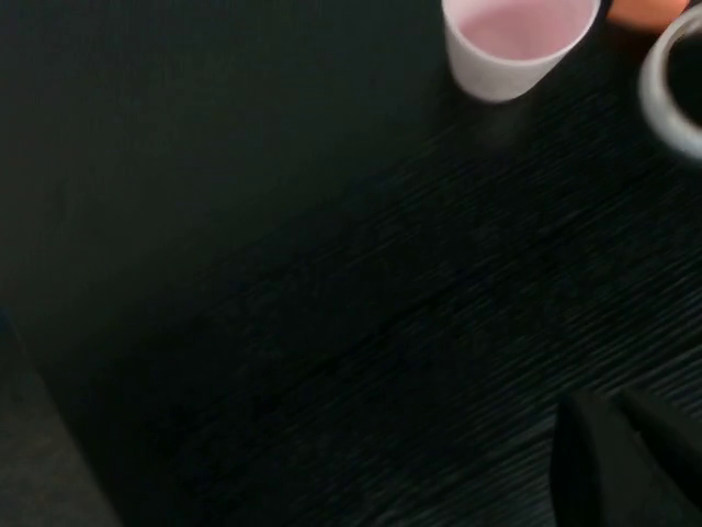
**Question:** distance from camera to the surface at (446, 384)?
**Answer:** About 15.3 in

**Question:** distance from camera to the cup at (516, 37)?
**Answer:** About 16.6 in

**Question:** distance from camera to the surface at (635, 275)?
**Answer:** About 15.5 in

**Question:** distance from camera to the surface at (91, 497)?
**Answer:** About 15.5 in

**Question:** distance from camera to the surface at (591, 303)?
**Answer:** About 15.4 in

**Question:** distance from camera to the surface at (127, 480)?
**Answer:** About 15.5 in

